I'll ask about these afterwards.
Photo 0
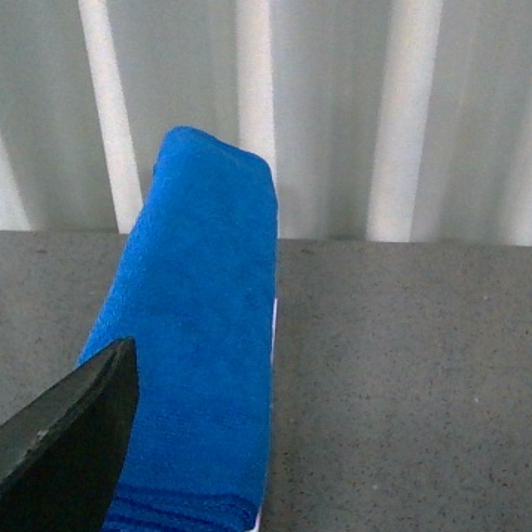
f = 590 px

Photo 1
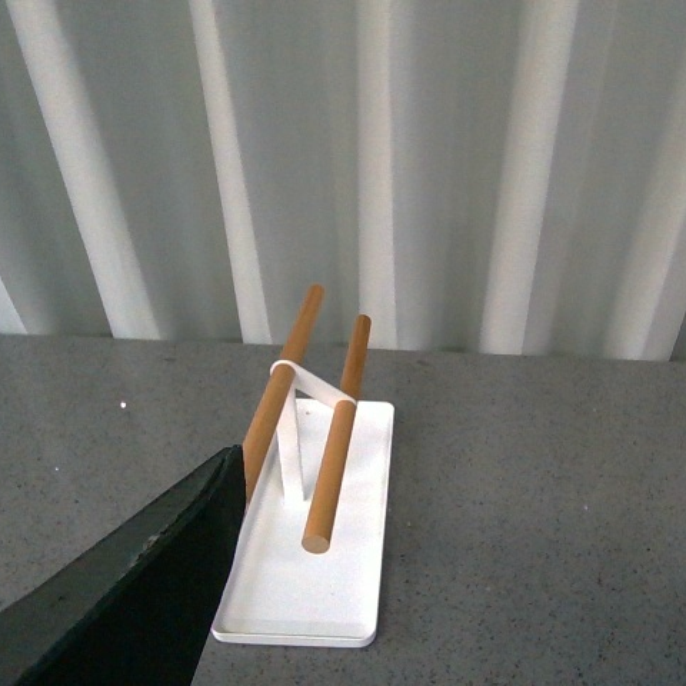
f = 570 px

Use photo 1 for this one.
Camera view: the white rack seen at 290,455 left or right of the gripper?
left
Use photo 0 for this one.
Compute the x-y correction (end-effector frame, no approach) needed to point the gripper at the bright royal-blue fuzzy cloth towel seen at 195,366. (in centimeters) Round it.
left: 7 cm, down: 14 cm
